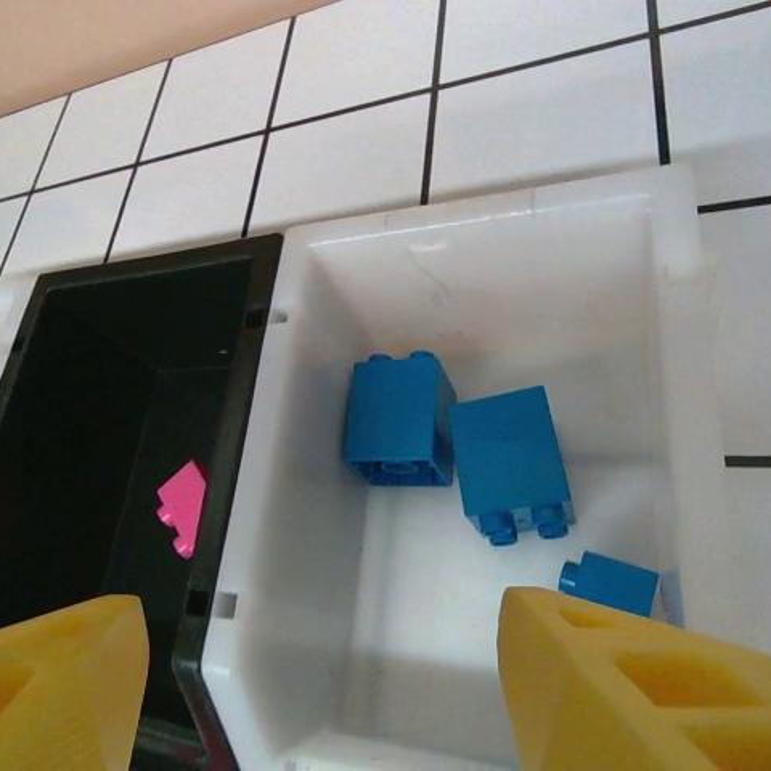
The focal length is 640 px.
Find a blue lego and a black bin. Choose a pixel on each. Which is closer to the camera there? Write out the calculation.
Blue lego: at (399, 400), depth ≈ 22.2 cm
Black bin: at (129, 378), depth ≈ 30.1 cm
Comparison: 22.2 < 30.1
Answer: blue lego
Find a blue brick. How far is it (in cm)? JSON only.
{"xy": [611, 582], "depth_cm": 17.2}
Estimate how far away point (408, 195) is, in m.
0.304
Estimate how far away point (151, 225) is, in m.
0.382
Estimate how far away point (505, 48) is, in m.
0.315
